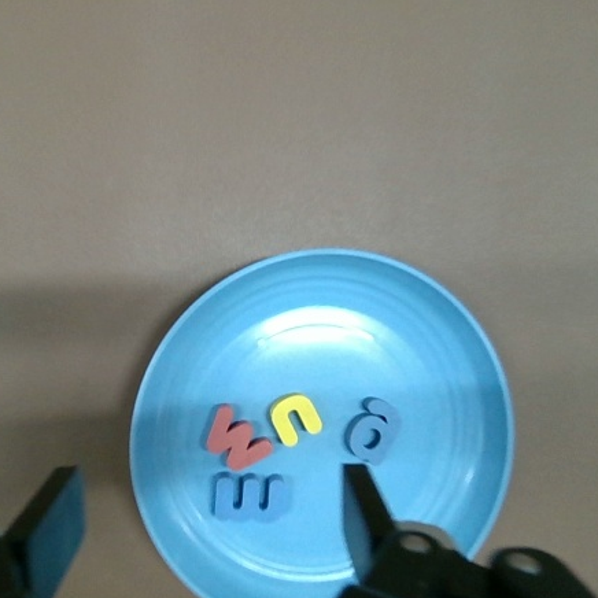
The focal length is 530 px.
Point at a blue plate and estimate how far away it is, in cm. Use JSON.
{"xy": [343, 328], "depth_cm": 28.7}
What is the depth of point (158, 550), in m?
0.258
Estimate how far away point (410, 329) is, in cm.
28.8
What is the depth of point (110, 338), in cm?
27.9
